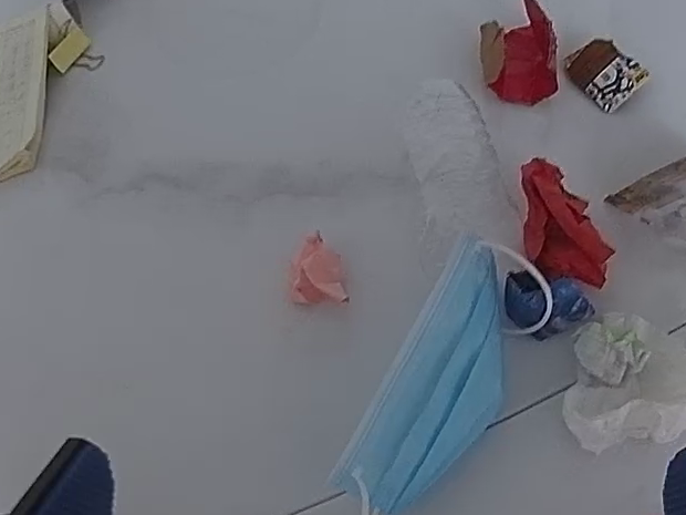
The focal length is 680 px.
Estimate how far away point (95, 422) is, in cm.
41.6
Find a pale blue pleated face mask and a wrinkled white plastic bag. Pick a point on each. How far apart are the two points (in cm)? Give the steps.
Pale blue pleated face mask: pixel (439, 394), depth: about 35.8 cm
Wrinkled white plastic bag: pixel (678, 384), depth: about 35.3 cm
Gap in the image plane: about 13.5 cm
Depth gap = 35.8 - 35.3 = 0.5 cm
Total distance = sqrt(gap in the image plane^2 + depth gap^2) = sqrt(13.5^2 + 0.5^2) = 13.5 cm
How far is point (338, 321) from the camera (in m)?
0.434
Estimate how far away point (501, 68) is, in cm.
49.1
